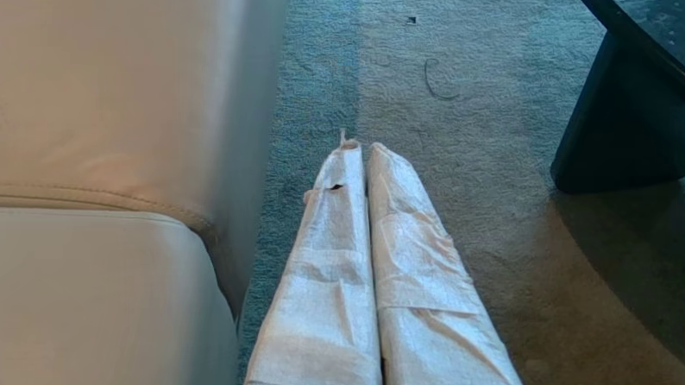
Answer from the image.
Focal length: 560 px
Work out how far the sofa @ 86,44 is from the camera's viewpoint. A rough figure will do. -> Approx. 388 millimeters.
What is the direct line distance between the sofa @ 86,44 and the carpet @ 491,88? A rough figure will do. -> Approx. 729 millimeters.
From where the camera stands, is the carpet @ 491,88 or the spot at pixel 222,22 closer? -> The spot at pixel 222,22.
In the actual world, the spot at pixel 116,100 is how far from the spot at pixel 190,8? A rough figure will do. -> Approx. 100 millimeters.
